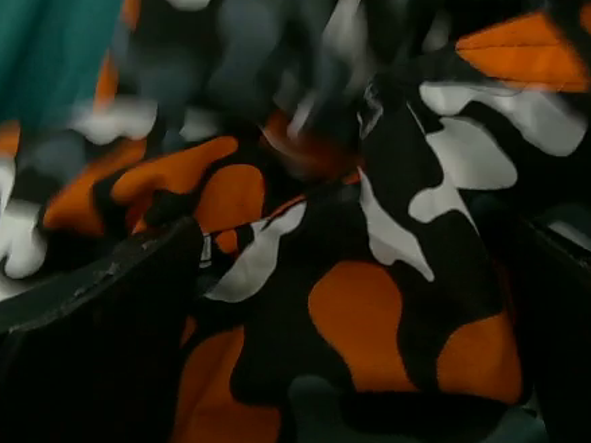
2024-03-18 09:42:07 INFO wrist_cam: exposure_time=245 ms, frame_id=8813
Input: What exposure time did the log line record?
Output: The log line recorded an exposure time of 245 ms.
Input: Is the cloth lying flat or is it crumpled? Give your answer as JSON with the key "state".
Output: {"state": "crumpled"}
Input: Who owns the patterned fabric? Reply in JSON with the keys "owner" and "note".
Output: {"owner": null, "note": "The photo can't show who owns the fabric."}
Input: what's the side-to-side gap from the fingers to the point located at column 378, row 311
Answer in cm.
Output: Right 0.9cm
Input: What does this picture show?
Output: A dim, partly blurry close-up of bunched-up fabric with a camouflage-like pattern of black, orange, white and grey patches, with dark shapes at the lower left and right edges.
